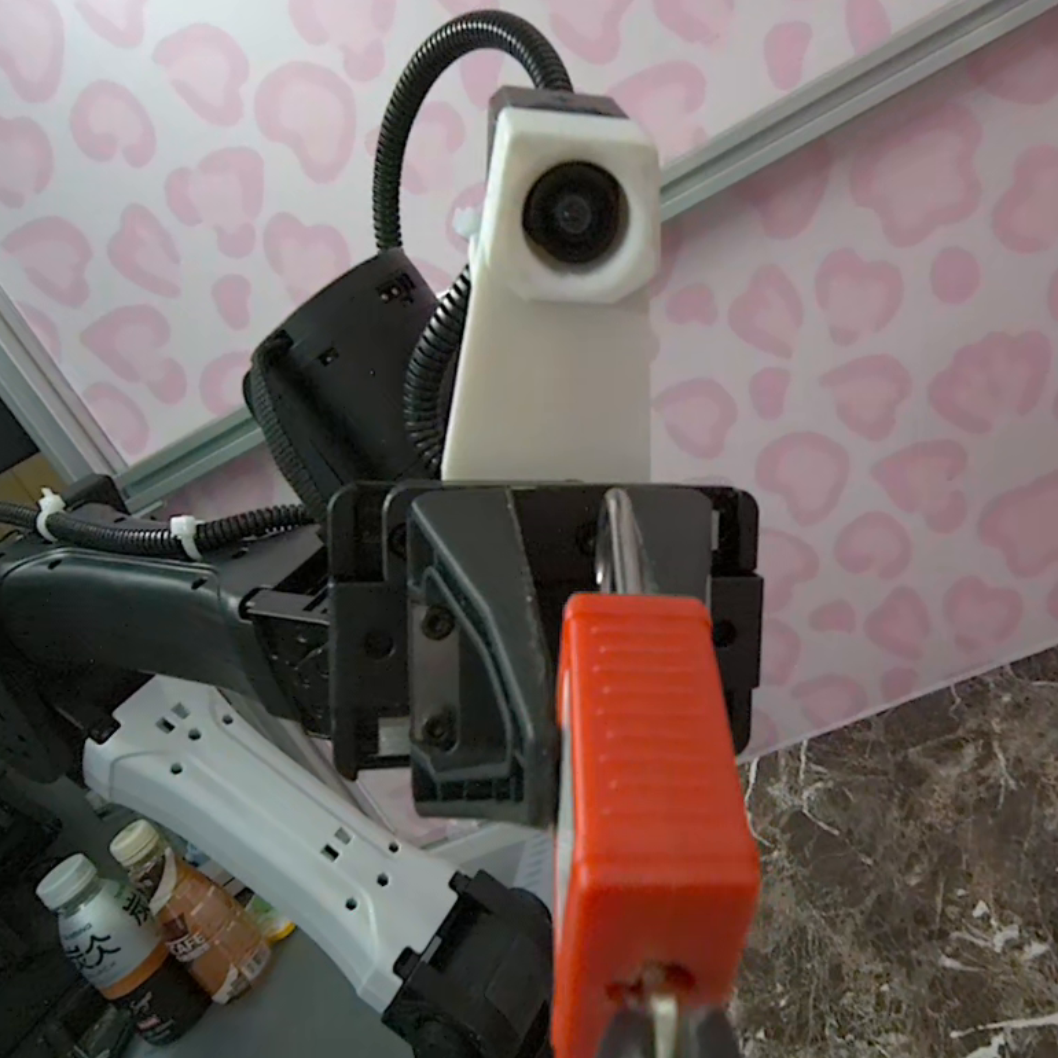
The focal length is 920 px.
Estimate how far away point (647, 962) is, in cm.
9.9
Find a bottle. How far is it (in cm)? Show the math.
Pixel: (111, 948)
Edges: (47, 873), (184, 1030)
Apparent size = √((184 − 47)² + (1030 − 873)²) = 208 px
Real size ≈ 16.6 cm
Depth = focal length × real size / apparent size = 920 × 16.6 / 208 = 73.4 cm
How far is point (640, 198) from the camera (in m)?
0.183
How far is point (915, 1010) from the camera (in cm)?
48.7
